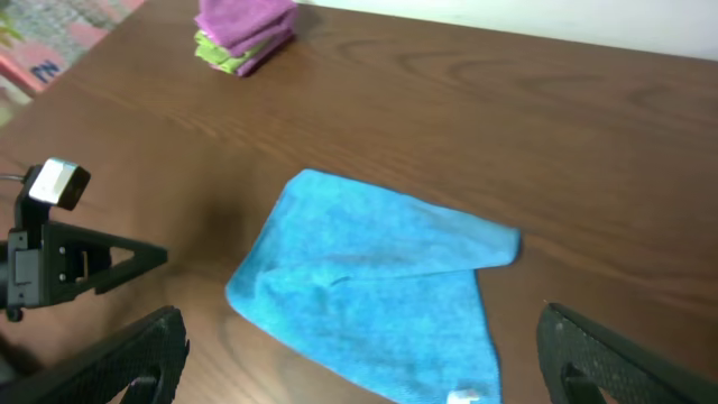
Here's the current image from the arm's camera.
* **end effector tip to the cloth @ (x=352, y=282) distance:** 326 millimeters
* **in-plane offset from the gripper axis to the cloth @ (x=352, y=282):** left 5 millimeters; down 186 millimeters
